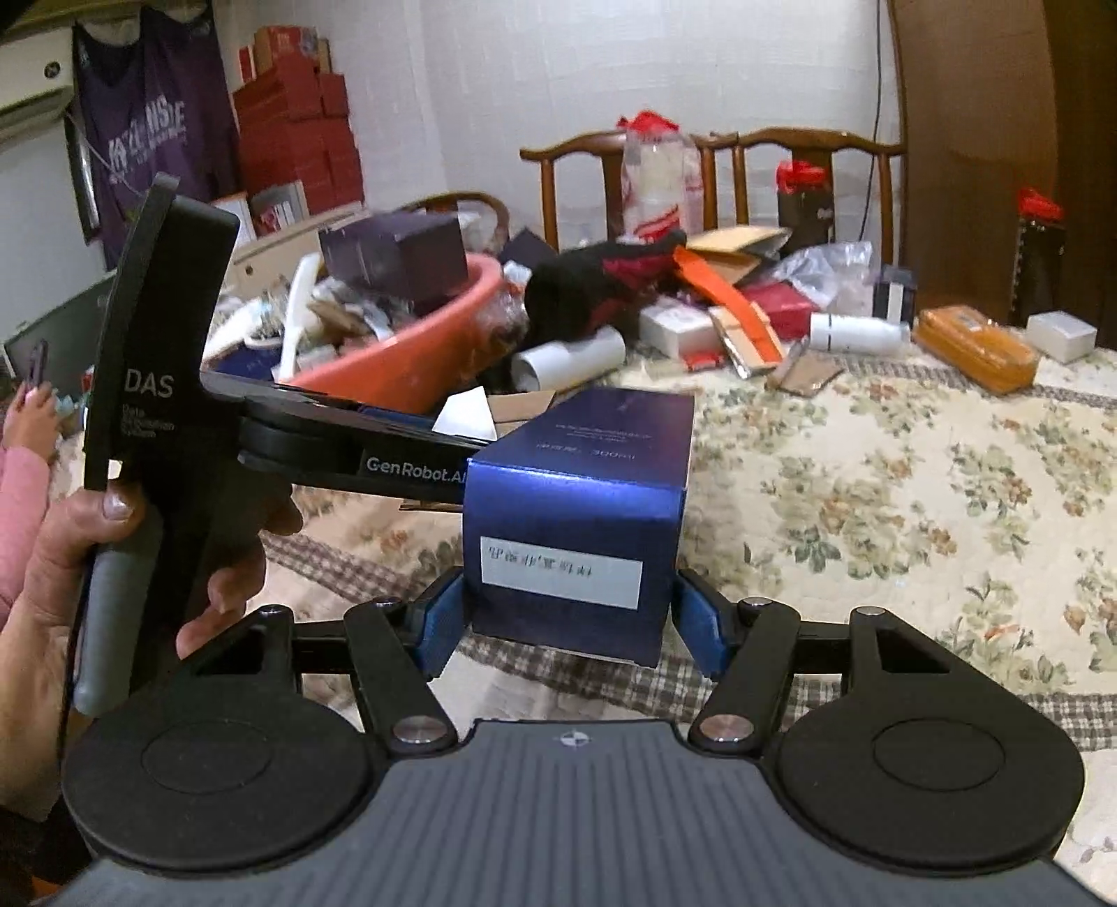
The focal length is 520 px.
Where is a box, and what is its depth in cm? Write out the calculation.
Position in the image: (580, 517)
Edges: (464, 504), (680, 532)
Size in the image = √((680 − 464)² + (532 − 504)²) = 218 px
Real size ≈ 4.7 cm
Depth = focal length × real size / size in the image = 520 × 4.7 / 218 = 11.2 cm
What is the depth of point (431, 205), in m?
1.524
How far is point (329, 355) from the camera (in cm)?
36.6
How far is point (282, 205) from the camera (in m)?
1.298
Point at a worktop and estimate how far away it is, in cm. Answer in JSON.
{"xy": [873, 489], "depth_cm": 29.5}
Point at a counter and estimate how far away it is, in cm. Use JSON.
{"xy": [908, 489], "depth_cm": 28.7}
